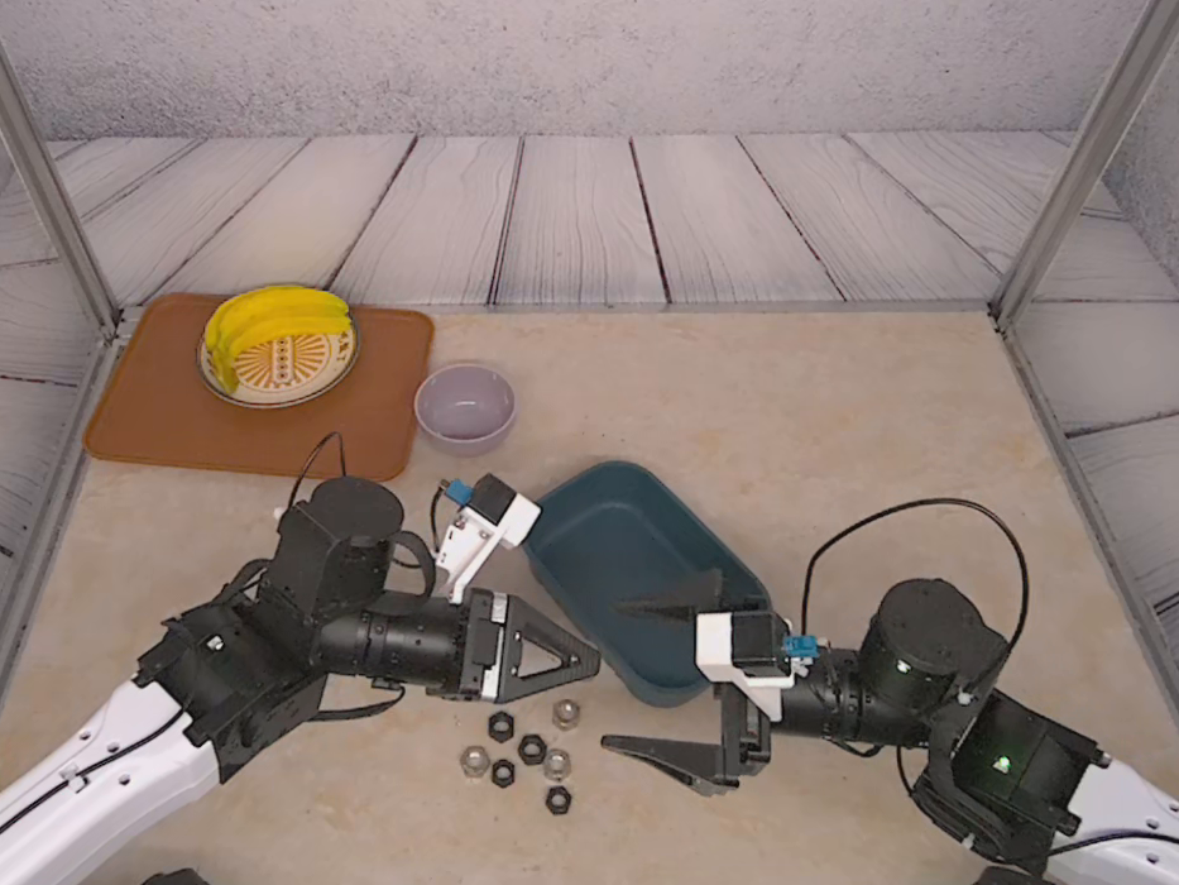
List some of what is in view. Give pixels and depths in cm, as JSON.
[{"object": "brown rectangular mat", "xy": [157, 397], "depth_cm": 113.8}, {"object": "patterned round plate", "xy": [291, 373], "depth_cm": 115.9}, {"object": "yellow banana bunch", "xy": [247, 315], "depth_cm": 115.1}, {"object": "lilac plastic bowl", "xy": [464, 407], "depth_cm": 109.3}]
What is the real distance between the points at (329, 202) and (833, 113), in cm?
58.7
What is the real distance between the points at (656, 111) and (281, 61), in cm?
40.8
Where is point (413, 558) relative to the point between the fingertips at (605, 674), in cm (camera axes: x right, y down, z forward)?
-11.9, -9.1, -7.8
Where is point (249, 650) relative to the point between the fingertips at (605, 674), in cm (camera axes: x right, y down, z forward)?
-21.1, -4.0, -8.7
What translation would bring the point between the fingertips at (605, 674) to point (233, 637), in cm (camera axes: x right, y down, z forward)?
-22.1, -4.7, -8.4
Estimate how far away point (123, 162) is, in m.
1.10
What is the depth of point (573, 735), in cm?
88.3
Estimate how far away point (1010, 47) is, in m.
1.00
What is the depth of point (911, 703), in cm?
55.0
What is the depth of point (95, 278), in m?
1.21
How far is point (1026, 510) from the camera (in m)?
1.04
